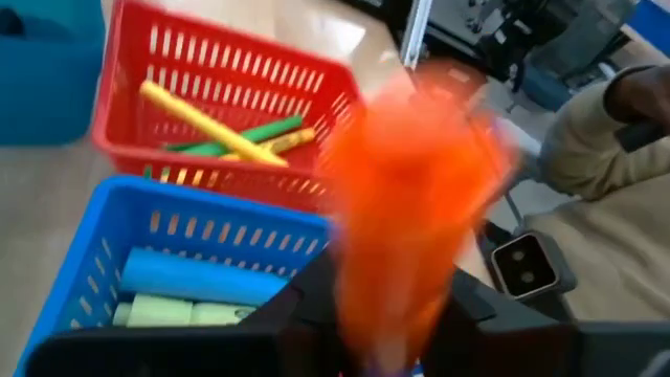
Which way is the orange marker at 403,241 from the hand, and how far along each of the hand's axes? Right: 0.00 m, up: 0.03 m and back: 0.04 m
